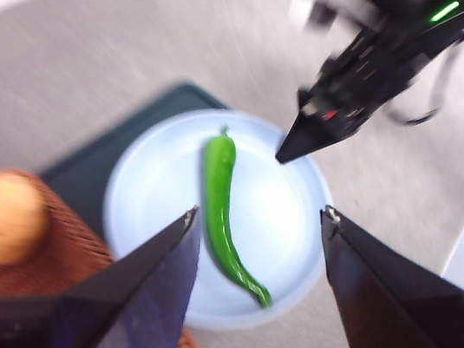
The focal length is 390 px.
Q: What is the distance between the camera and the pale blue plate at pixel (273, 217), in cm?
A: That's 43.8cm.
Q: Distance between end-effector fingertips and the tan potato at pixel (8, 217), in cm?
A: 32.9cm away.
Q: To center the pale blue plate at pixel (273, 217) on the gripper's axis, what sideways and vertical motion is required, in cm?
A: Move 1.3cm right and 16.2cm down.
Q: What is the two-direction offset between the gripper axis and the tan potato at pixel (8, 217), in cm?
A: The gripper should go 23.2cm left and 12.1cm down.
